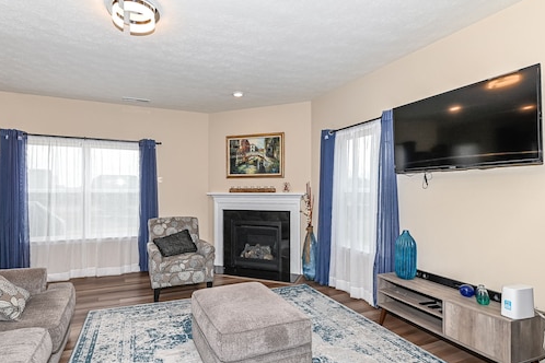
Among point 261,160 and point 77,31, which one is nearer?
point 77,31

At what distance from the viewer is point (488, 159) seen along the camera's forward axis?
2.54 metres

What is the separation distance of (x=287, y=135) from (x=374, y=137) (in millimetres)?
1723

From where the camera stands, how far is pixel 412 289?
2940 millimetres

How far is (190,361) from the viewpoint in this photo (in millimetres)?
2383

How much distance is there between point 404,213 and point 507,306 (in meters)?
1.39

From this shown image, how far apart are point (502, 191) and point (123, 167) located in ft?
16.0

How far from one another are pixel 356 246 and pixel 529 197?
1.96 metres

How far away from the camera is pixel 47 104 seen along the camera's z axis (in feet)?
14.5

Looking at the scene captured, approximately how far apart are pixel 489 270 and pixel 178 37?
3.37 meters

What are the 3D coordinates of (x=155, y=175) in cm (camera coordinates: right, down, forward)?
(-200, -10, 506)

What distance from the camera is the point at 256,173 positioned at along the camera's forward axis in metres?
5.30

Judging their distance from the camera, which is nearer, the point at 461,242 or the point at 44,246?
the point at 461,242

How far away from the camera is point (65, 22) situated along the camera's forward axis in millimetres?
2423

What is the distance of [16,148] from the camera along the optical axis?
409 cm

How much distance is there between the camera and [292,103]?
5.19 m

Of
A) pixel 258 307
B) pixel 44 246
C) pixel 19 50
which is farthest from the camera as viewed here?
pixel 44 246

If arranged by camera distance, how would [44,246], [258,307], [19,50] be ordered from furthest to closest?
[44,246]
[19,50]
[258,307]

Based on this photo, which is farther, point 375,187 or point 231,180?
point 231,180

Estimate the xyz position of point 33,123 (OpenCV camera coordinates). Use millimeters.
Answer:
(-3616, -883, 4320)

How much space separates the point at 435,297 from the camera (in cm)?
273

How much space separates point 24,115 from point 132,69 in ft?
7.37

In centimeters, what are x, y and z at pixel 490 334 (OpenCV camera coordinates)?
(152, 108, 231)
